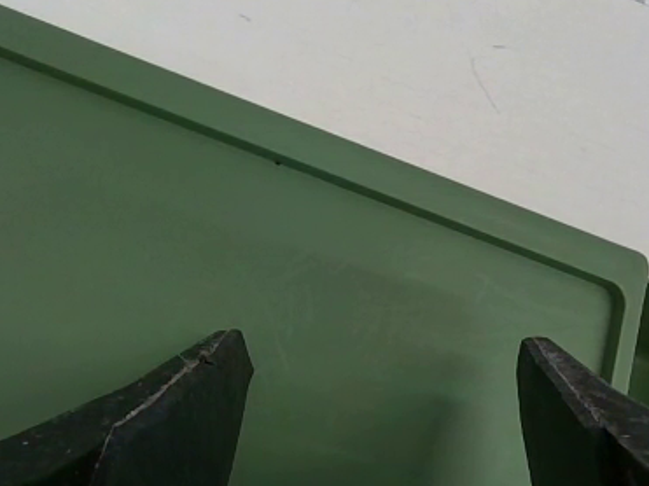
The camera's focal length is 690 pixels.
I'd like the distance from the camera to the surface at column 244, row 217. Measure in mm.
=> 162
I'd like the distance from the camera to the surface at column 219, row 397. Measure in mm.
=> 135
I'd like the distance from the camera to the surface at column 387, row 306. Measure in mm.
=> 164
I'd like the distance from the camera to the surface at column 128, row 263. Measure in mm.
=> 155
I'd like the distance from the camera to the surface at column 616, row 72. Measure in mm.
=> 463
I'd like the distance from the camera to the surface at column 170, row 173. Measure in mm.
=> 161
